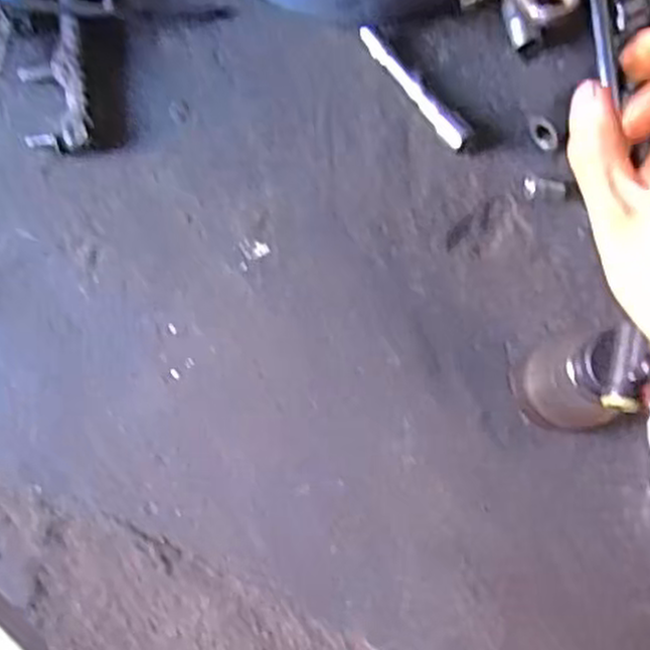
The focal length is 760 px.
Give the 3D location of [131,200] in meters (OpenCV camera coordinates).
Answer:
(-0.153, -0.091, 0.619)

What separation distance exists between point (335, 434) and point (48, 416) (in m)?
0.245

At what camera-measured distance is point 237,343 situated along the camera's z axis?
59.6 centimetres

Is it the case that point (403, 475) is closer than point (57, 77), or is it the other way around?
point (403, 475)

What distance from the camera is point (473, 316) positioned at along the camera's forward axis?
58.5 centimetres

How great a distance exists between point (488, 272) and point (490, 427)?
120mm

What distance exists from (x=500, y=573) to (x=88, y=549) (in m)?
0.339

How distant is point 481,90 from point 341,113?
113 millimetres

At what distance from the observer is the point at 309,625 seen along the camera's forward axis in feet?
1.914

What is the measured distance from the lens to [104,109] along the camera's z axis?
2.066 ft

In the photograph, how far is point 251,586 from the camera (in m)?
0.595

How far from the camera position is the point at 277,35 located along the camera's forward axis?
0.649m

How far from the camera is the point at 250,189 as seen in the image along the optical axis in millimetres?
619

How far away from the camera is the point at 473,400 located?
22.19 inches

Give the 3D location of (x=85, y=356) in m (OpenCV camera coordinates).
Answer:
(-0.197, 0.031, 0.623)

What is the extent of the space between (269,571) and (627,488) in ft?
0.936

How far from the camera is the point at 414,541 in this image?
0.564 metres

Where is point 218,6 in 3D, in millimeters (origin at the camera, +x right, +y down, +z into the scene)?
(-86, -247, 658)

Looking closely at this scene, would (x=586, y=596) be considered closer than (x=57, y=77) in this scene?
Yes

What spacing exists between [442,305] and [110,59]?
326 mm
